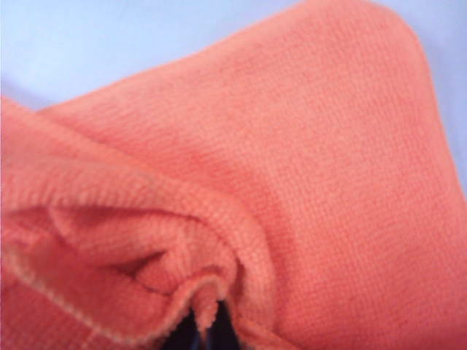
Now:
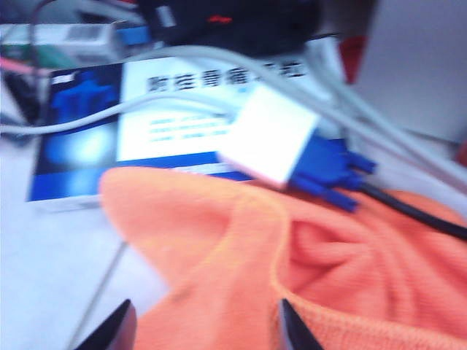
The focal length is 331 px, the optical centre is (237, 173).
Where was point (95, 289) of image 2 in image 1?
out of view
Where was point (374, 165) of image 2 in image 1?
out of view
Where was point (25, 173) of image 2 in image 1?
out of view
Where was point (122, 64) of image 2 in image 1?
out of view
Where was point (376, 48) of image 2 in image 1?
out of view
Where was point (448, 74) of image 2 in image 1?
out of view
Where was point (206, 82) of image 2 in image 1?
out of view
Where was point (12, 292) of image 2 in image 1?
out of view
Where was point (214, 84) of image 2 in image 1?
out of view
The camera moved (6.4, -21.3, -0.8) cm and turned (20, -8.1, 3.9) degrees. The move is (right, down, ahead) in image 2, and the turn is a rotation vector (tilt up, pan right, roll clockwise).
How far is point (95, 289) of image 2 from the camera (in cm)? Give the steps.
In image 1: out of view, so can't triangulate
Estimated depth ≈ 19.1 cm
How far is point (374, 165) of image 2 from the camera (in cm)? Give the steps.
In image 1: out of view, so can't triangulate
Estimated depth ≈ 17.0 cm
